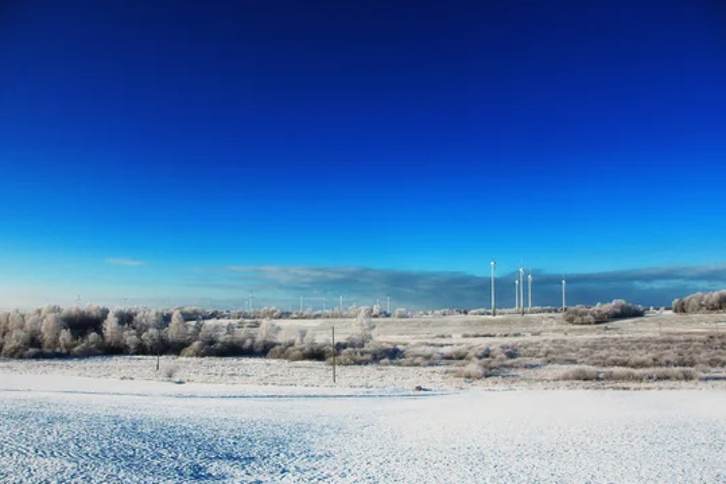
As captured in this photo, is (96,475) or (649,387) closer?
(96,475)

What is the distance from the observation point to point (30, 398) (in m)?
16.6

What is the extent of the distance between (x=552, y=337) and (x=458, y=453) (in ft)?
139

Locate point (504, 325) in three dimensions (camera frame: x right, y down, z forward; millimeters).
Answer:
(15980, 9483, 63439)

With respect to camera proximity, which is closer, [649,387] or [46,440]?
[46,440]

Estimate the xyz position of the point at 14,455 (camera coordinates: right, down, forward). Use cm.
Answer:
(-543, 331, 861)

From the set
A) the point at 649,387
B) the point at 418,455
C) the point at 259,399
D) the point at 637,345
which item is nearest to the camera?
the point at 418,455

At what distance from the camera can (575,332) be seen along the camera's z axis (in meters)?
54.1

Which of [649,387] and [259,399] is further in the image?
[649,387]

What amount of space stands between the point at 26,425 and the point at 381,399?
35.5ft

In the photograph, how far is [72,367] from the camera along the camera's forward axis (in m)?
37.4

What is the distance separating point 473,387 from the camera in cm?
2366

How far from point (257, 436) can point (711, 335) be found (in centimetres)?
4691

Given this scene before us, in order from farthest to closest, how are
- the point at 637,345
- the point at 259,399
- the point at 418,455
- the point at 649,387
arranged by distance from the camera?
the point at 637,345 → the point at 649,387 → the point at 259,399 → the point at 418,455

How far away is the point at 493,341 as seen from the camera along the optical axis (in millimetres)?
46814

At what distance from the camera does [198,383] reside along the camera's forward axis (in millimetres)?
26059

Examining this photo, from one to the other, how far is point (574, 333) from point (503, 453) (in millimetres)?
47144

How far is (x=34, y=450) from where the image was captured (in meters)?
8.85

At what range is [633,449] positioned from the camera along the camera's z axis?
9696 mm

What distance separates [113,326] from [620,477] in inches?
2221

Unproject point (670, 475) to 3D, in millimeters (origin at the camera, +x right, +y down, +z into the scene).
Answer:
(4371, 3323, 8006)

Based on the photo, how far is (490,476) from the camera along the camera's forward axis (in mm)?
7913

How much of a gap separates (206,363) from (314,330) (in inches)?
816
